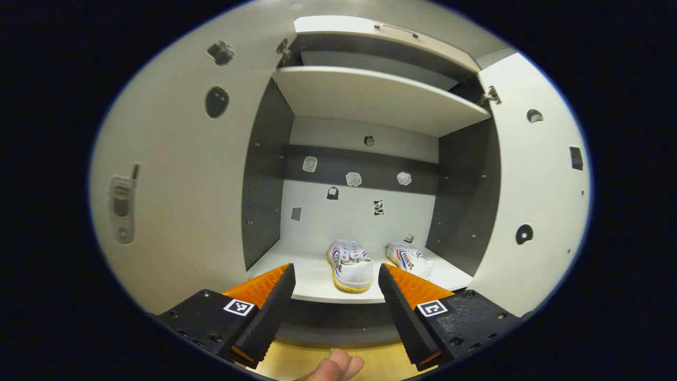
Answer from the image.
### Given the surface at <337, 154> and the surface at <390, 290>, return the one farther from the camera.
surface at <337, 154>

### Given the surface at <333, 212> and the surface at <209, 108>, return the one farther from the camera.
surface at <333, 212>

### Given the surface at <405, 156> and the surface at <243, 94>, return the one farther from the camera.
surface at <405, 156>

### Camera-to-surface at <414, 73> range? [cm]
34.0

